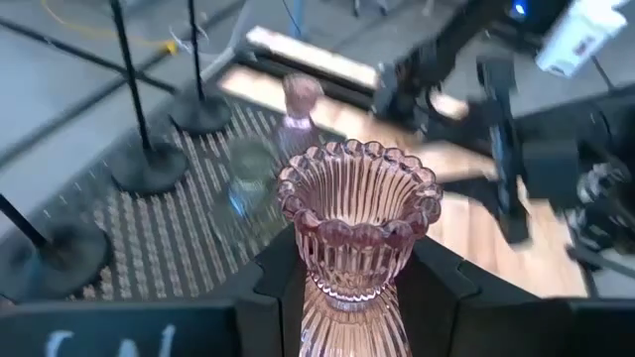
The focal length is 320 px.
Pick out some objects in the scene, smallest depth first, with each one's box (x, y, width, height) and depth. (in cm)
- black metal stand: [0, 194, 111, 107], 22.7 cm
- patterned gray mat: [36, 95, 250, 205], 26.5 cm
- black metal stand: [111, 0, 77, 195], 29.2 cm
- pink glass bottle: [276, 73, 47, 89], 32.1 cm
- black metal stand: [171, 0, 60, 135], 35.4 cm
- white plastic box: [536, 0, 91, 77], 276.0 cm

